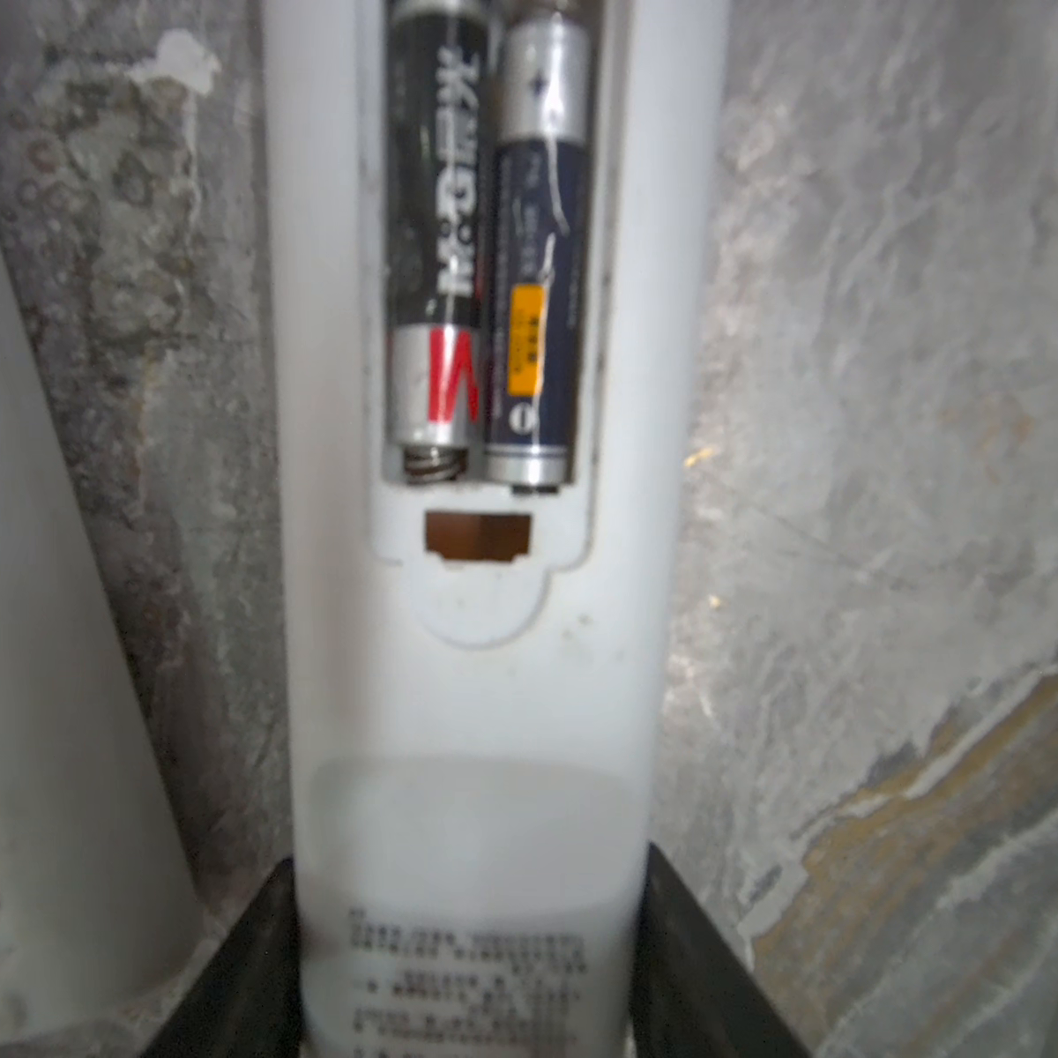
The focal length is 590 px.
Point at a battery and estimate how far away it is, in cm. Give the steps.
Pixel: (424, 196)
Endpoints: (387, 240), (484, 241)
Size in pixels = sqrt((484 - 387)**2 + (241 - 240)**2) = 97 px
True size ~ 1.0 cm
Depth = focal length * true size / size in pixels = 590 * 1.0 / 97 = 6.1 cm
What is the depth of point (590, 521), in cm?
6.6
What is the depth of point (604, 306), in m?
0.062
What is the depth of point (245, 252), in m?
0.080
